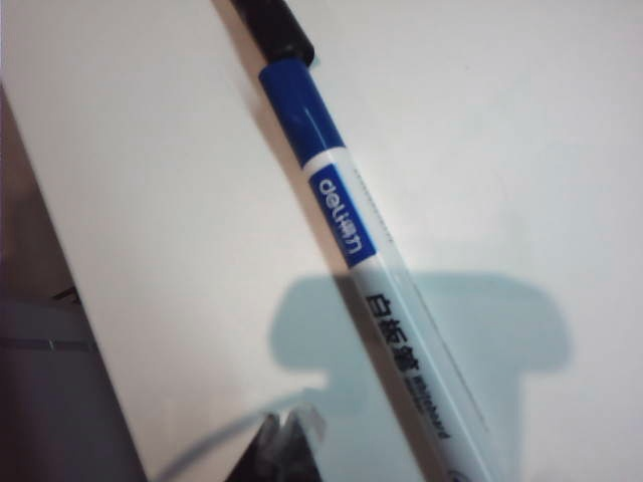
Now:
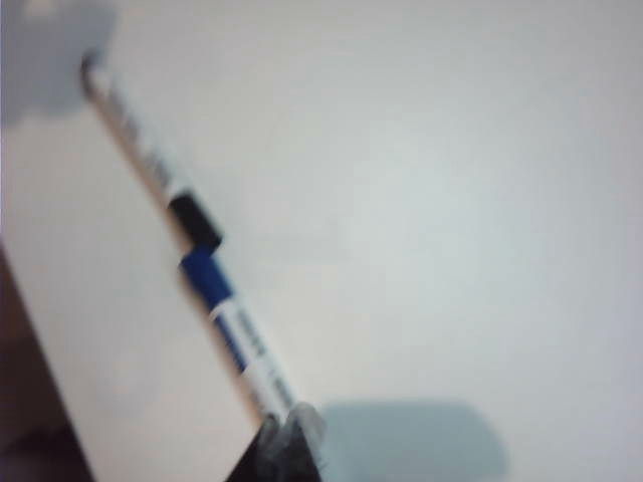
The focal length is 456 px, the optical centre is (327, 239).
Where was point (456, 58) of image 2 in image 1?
out of view
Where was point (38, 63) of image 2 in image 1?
out of view
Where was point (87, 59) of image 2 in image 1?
out of view
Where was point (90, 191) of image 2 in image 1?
out of view
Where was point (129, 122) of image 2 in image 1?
out of view
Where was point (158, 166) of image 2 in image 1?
out of view
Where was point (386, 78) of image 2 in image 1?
out of view
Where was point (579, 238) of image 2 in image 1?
out of view
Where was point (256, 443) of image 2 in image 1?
on the gripper
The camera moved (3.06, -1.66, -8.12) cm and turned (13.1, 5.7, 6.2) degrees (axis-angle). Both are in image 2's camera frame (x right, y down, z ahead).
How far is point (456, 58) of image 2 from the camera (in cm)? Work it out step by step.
In image 1: out of view, so can't triangulate
Estimated depth: about 26.7 cm
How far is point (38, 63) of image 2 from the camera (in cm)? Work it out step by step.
In image 1: out of view, so can't triangulate
Estimated depth: about 27.6 cm
